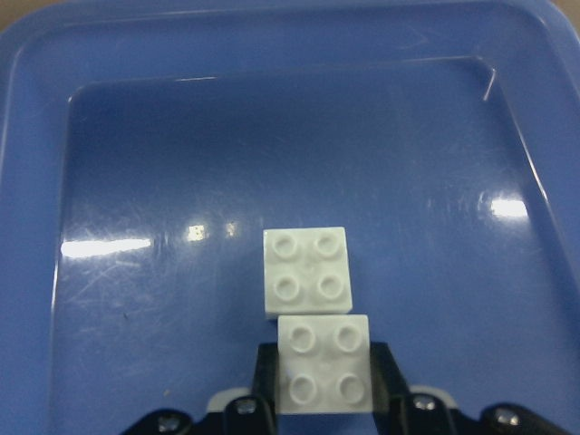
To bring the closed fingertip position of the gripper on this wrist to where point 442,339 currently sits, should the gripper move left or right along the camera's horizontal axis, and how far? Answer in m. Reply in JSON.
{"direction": "right", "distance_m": 0.049}

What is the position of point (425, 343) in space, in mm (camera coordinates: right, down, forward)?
(53, 50, 168)

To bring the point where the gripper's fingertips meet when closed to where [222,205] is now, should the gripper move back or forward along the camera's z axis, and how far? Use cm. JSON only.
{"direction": "forward", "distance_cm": 2.6}

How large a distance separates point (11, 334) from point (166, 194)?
0.078m

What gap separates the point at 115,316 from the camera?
0.166 meters

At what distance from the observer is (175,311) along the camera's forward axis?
16.8cm

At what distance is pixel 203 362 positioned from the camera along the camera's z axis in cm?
16.1

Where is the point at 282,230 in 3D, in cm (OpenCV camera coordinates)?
(-0.4, 0.5, 16.1)

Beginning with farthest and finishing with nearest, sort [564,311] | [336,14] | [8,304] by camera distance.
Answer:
[336,14] → [564,311] → [8,304]

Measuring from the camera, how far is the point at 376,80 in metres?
0.215

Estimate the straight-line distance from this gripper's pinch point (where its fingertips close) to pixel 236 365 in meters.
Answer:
0.033

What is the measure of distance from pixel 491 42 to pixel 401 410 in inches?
7.42

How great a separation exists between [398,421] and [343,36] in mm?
172

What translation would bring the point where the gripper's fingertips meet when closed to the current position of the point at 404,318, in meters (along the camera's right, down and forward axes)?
(0.034, -0.017, 0.011)

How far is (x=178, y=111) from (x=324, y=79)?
0.245 ft

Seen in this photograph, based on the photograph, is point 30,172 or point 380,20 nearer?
point 30,172

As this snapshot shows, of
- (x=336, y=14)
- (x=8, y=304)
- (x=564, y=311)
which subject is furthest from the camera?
(x=336, y=14)

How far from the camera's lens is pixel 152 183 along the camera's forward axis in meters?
0.188

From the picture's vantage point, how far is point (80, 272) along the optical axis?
17.2 cm

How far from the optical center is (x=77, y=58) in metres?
0.195

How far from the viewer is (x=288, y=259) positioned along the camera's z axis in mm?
157

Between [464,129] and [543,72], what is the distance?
4.3 centimetres

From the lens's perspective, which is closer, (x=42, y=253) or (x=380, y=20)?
(x=42, y=253)

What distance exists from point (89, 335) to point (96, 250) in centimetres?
3.5

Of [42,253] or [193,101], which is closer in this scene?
[42,253]

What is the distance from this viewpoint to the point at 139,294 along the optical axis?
17.0cm

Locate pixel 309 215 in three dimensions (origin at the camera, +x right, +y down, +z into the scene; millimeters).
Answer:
(8, -1, 186)
